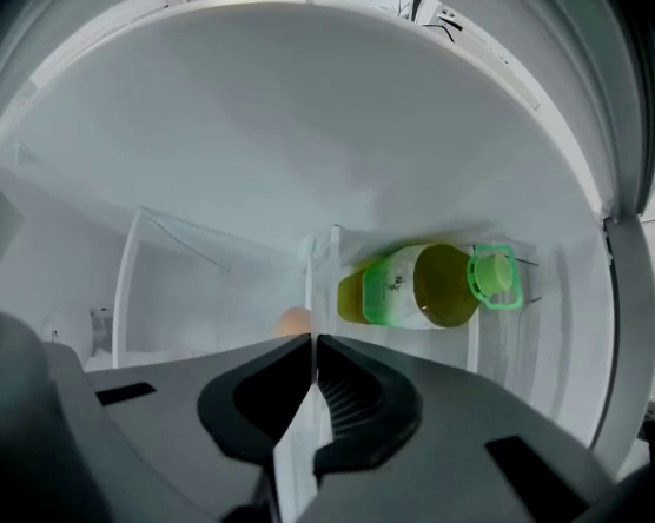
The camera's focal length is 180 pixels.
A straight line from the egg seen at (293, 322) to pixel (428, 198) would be 14.5 cm long.
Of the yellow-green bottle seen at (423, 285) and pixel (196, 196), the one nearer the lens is pixel (196, 196).
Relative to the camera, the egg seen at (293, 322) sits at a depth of 14.8 cm.
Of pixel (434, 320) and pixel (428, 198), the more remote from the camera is pixel (434, 320).
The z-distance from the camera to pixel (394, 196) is 11.7 cm.
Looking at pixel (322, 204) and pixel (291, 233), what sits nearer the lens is pixel (322, 204).
